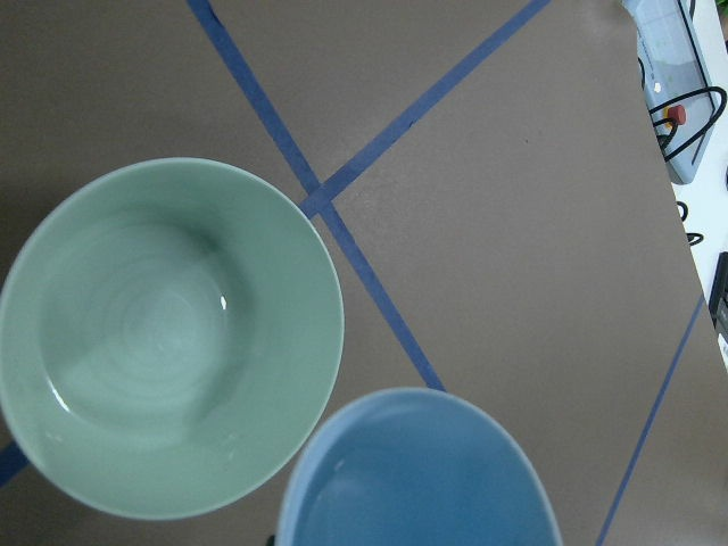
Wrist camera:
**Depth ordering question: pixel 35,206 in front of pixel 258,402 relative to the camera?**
Yep

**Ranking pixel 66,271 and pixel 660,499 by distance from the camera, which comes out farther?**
Pixel 660,499

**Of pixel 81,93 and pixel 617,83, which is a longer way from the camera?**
Pixel 617,83

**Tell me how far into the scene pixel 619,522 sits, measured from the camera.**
46.5 cm

